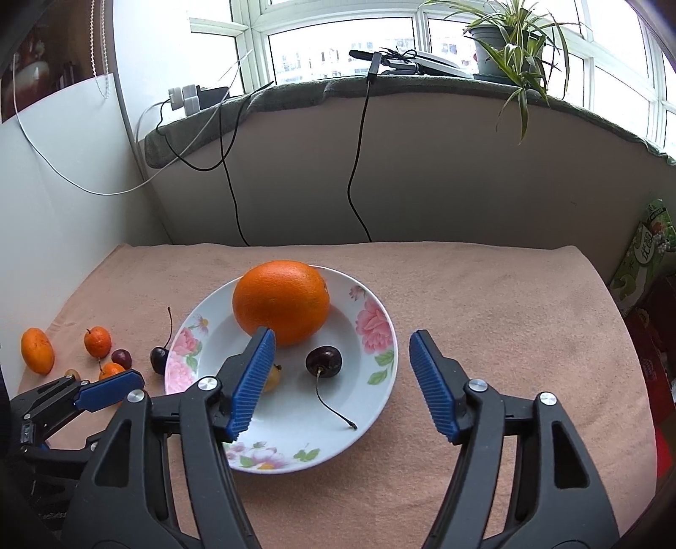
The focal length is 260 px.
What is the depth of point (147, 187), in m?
0.477
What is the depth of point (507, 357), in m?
0.168
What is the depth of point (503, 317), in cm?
19.8
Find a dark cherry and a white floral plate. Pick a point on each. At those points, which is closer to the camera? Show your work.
Dark cherry: pixel (325, 357), depth ≈ 17.1 cm
White floral plate: pixel (292, 433), depth ≈ 13.9 cm
Comparison: 13.9 < 17.1
Answer: white floral plate
